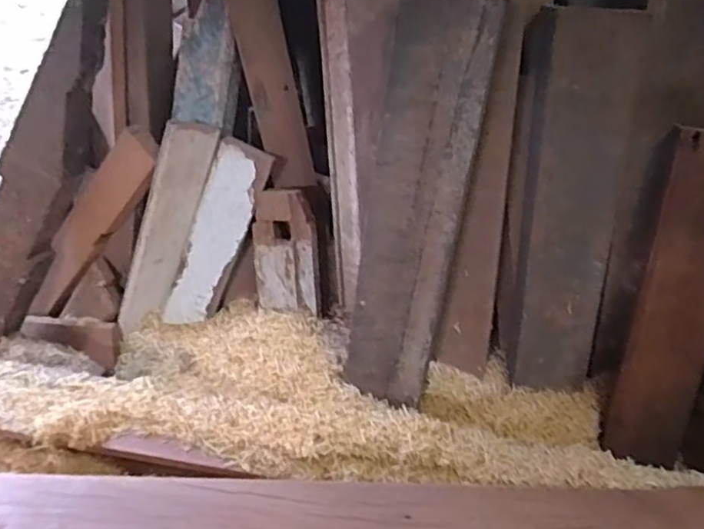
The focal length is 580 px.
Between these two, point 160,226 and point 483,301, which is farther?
point 160,226

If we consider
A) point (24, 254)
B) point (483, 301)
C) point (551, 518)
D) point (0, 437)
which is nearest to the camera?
point (551, 518)

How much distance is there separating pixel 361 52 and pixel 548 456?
76.8 cm

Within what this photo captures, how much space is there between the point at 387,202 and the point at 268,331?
0.456 metres

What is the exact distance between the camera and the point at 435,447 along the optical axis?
101.1cm

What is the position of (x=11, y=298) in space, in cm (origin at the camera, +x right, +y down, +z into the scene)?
(-75.6, 7.6, 141.3)

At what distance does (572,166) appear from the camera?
0.910m

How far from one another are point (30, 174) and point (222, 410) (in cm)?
62.5

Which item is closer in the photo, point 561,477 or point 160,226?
point 561,477

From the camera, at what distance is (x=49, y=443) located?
1.130 metres

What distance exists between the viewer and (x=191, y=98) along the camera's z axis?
1203 millimetres

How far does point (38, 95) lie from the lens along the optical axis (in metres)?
1.162

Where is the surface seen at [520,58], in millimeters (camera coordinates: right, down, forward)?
(269, -327, 893)

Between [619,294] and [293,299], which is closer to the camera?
[619,294]

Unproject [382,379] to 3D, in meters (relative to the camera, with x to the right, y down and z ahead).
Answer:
(0.059, 0.213, 1.086)

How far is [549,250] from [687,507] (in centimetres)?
46.1

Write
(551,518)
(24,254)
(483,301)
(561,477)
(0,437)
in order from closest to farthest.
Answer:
(551,518) < (561,477) < (483,301) < (0,437) < (24,254)

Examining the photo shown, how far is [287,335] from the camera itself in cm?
122.6

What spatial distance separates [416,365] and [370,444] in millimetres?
157

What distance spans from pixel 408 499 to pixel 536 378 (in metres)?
0.364

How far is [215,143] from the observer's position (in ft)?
3.863

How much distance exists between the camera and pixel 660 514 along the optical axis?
2.826ft

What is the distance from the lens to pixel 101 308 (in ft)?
4.624
